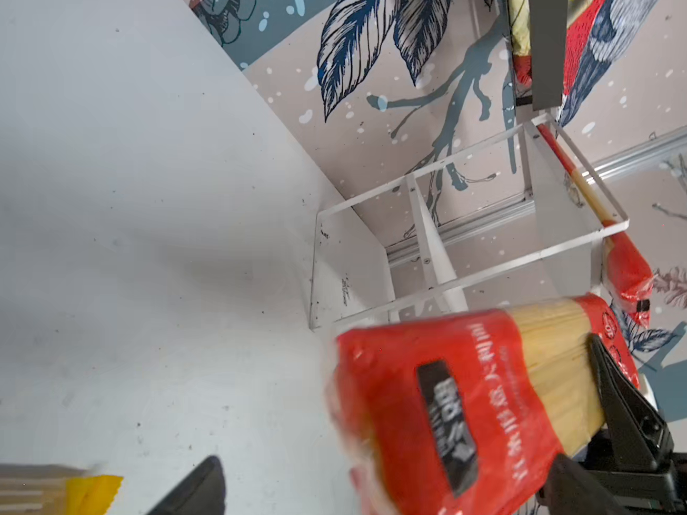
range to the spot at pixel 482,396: 133 mm
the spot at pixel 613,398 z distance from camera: 203 mm
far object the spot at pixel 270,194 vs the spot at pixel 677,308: The spot at pixel 677,308
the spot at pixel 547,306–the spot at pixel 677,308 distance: 670 mm
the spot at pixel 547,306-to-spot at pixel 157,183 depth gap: 106 mm
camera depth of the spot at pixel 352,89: 592 mm
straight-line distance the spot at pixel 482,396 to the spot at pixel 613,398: 138 mm
